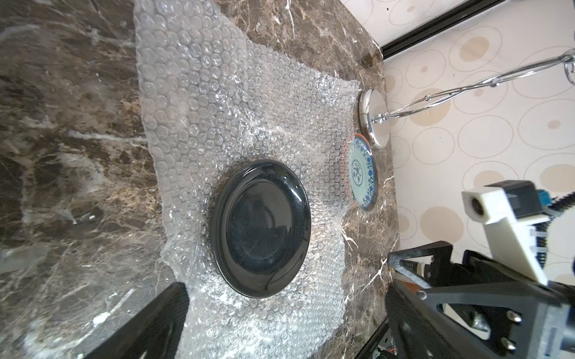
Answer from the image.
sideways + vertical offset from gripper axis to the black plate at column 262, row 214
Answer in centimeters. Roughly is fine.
Move the gripper 3 cm left and 6 cm down.

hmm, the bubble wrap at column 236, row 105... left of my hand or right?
The bubble wrap at column 236, row 105? left.

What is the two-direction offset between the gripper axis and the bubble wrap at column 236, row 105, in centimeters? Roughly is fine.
Move 6 cm left and 5 cm up.

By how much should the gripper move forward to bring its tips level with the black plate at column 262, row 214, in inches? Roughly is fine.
Approximately 6 in.

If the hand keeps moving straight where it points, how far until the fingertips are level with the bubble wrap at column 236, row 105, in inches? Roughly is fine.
That'd be 8 in.

